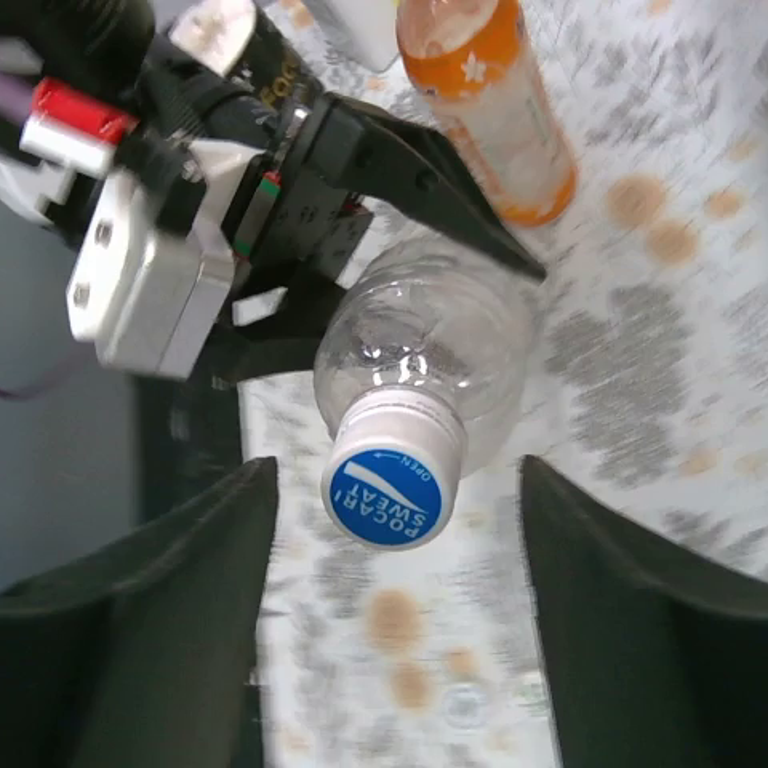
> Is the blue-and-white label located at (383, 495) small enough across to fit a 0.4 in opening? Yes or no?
No
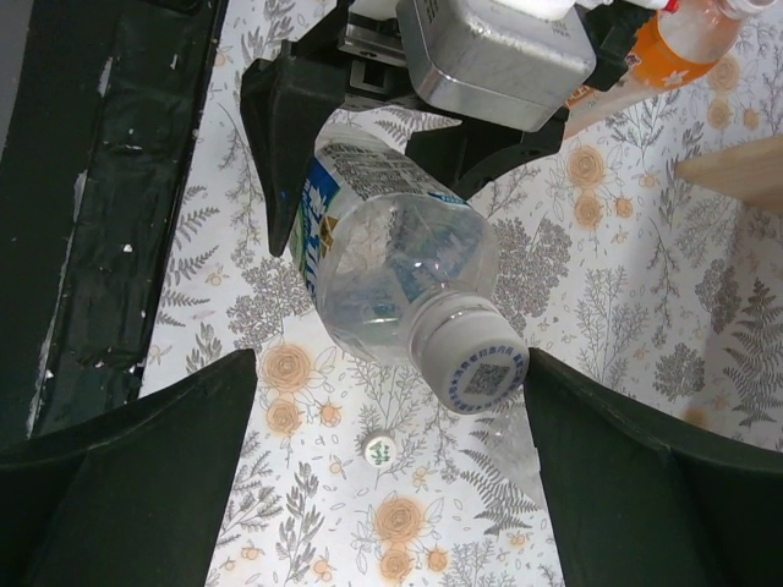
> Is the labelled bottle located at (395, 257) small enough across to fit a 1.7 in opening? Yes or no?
No
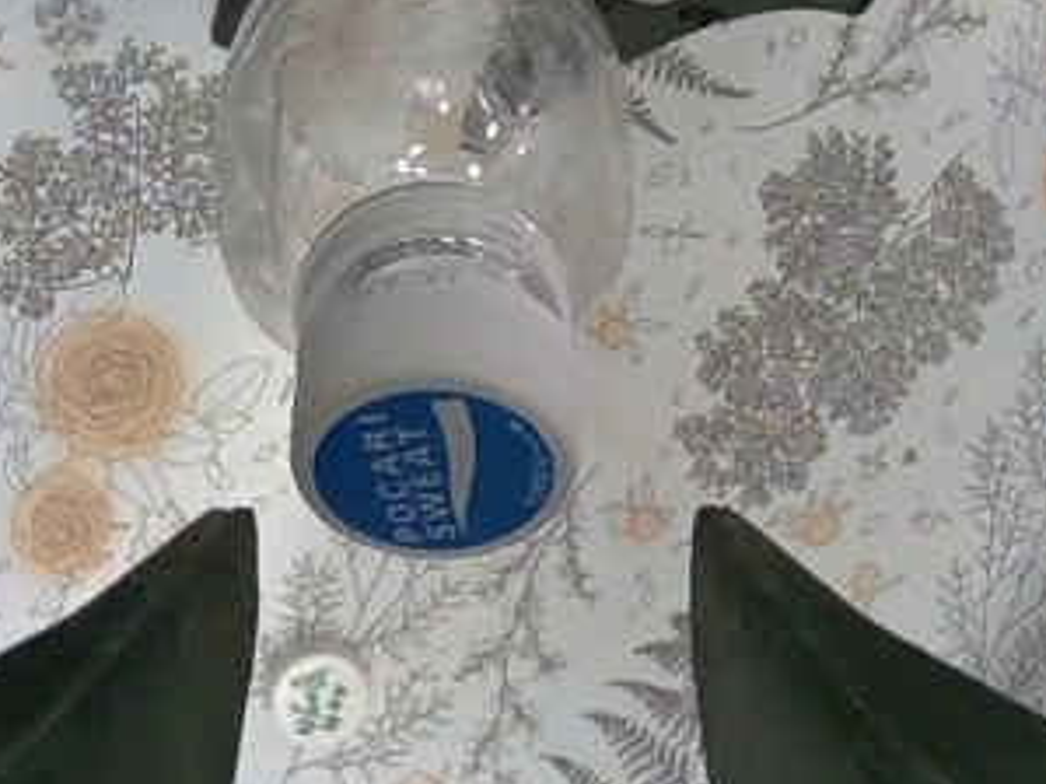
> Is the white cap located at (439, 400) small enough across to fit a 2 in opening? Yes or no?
Yes
